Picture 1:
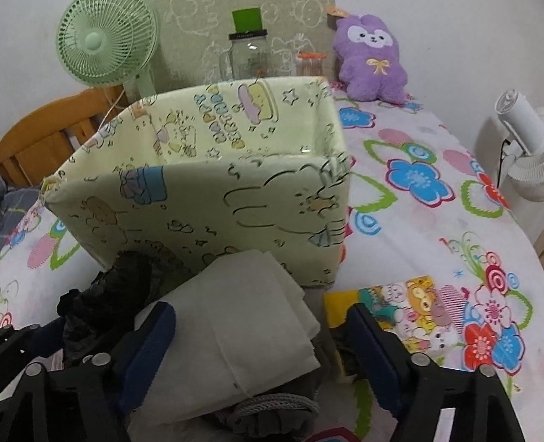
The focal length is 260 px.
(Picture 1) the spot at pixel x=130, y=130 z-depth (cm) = 21.7
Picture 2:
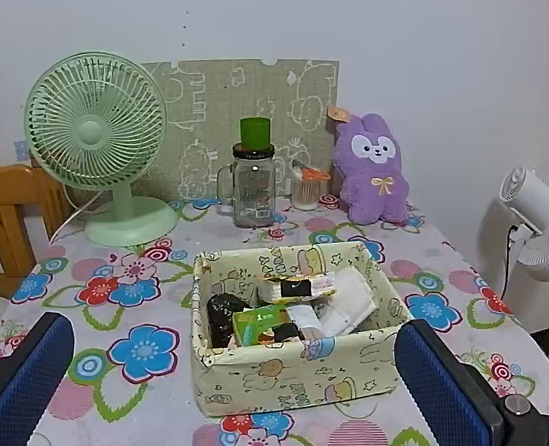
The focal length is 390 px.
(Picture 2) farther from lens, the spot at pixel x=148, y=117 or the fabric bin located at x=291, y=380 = spot at pixel x=148, y=117
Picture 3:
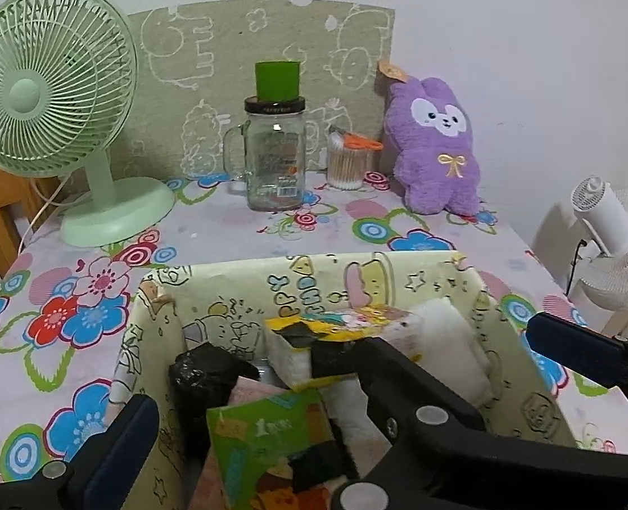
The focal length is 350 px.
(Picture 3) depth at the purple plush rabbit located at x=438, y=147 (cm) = 43.5
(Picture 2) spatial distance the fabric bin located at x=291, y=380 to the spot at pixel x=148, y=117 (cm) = 39.5
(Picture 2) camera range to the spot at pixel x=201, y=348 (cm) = 29.1
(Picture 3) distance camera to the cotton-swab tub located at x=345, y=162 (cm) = 48.0
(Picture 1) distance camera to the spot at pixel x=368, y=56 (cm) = 38.4
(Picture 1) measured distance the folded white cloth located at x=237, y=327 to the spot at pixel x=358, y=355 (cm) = 5.1
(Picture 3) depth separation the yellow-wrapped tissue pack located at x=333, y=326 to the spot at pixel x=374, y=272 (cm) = 3.1
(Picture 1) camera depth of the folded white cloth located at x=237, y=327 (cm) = 9.8
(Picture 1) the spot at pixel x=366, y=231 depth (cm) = 20.0
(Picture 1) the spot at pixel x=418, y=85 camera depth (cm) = 50.3
